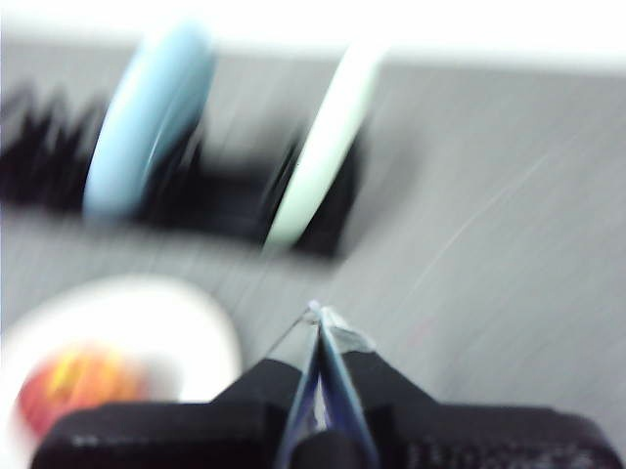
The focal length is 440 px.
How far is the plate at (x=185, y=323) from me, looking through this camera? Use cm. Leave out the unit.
35.4
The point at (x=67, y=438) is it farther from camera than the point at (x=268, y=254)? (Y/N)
N
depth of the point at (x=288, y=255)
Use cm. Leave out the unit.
41.4
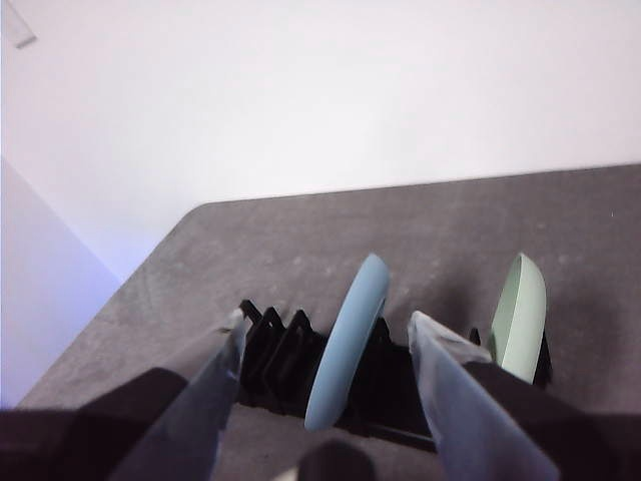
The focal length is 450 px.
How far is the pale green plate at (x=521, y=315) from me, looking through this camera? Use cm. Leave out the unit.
33.1
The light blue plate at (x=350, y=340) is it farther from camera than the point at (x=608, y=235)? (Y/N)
N
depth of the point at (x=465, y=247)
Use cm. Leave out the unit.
67.3
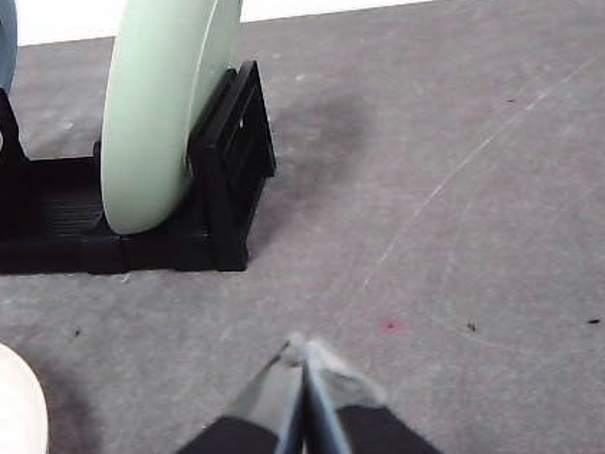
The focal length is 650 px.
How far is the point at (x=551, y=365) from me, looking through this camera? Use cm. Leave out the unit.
27.3
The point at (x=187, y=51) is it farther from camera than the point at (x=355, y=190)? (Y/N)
N
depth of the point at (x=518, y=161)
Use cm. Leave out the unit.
41.3
